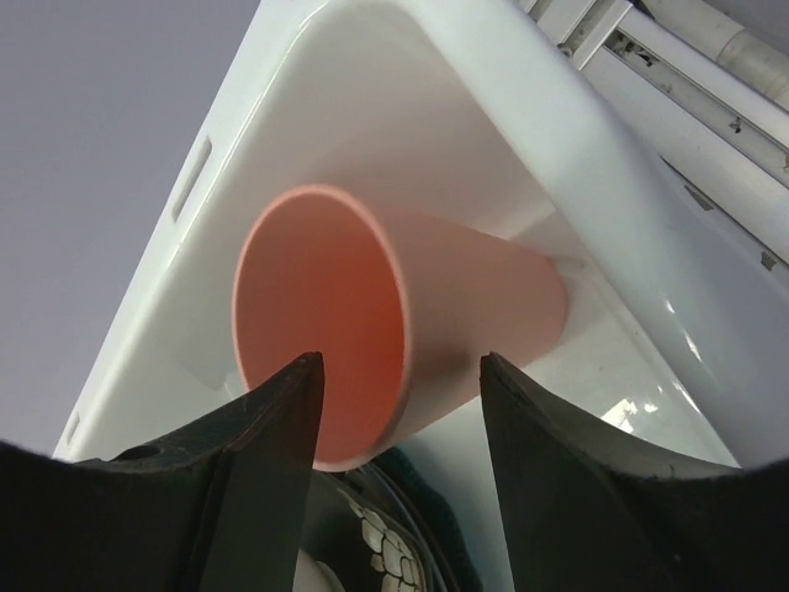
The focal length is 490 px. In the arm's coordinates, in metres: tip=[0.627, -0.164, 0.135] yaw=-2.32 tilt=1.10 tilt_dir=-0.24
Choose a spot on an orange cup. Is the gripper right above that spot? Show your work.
Orange cup: at (316, 280)
Spot straight below the gripper: (542, 346)
Error right in the picture ≈ -0.047 m
Error up in the picture ≈ 0.027 m
Picture right, in the arm's axes = (cos(yaw), sin(yaw)) = (cos(-2.32), sin(-2.32)) = (-0.681, -0.732)
Picture up, in the arm's axes = (-sin(yaw), cos(yaw)) = (0.732, -0.681)
Move = error right × picture right + error up × picture up = -0.047 × (-0.681, -0.732) + 0.027 × (0.732, -0.681) = (0.052, 0.016) m
Goal = tip + move = (0.627, -0.164) + (0.052, 0.016) = (0.679, -0.148) m
Distance to move = √(0.052² + 0.016²) = 0.054 m
Lined up (within 0.02 m)? 0.054 ≥ 0.02, so no
